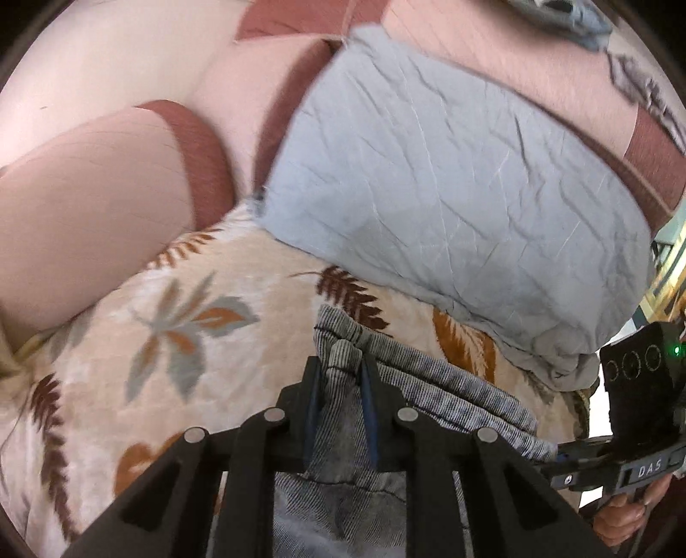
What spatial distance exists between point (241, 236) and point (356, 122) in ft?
0.763

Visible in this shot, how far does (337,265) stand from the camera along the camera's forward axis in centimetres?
36.3

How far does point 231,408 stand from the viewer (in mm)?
199

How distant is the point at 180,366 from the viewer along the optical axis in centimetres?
21.3

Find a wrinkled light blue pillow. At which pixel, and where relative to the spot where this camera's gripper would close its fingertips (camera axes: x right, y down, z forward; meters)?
[450,193], offset (0.141, -0.162, 0.161)

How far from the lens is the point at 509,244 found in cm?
27.4

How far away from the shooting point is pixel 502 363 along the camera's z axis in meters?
0.290

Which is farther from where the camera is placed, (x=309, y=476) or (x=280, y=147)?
(x=280, y=147)

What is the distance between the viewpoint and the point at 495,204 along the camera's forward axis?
269 mm

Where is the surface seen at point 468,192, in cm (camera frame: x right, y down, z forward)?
(16.1, -12.8, 28.1)

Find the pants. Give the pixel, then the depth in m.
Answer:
(428,399), 0.125 m

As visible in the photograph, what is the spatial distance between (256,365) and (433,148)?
32.3cm

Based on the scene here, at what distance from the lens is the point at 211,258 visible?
0.325 meters

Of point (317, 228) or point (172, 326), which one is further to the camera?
point (317, 228)

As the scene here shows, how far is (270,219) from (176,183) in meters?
0.156

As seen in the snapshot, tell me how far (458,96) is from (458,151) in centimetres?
8.0

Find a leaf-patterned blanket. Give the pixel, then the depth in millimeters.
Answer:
(180, 326), 244 millimeters

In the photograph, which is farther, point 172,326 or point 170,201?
point 170,201

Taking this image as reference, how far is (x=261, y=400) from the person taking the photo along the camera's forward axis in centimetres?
21.2

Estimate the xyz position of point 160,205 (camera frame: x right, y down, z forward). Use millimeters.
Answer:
(-246, -124, 291)
